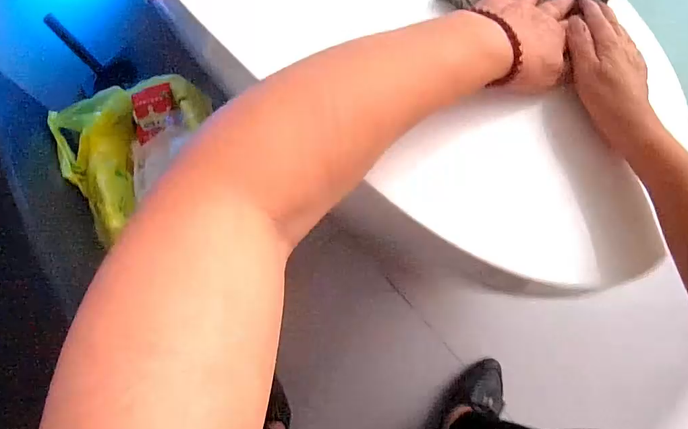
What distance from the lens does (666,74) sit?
304mm

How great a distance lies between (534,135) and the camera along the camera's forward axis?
28.7 centimetres

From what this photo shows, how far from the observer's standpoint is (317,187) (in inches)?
7.44

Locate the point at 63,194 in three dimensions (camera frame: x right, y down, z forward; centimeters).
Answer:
(-38.3, -3.9, 47.5)

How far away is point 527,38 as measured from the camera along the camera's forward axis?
0.838 ft

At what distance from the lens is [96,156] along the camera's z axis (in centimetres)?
46.4

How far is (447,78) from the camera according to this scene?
22.5 cm

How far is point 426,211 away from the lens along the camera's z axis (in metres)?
0.273

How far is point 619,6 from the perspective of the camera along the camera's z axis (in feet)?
1.071

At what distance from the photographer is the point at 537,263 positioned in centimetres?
27.0

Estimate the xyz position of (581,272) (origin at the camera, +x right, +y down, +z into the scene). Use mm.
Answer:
(177, 39, 273)
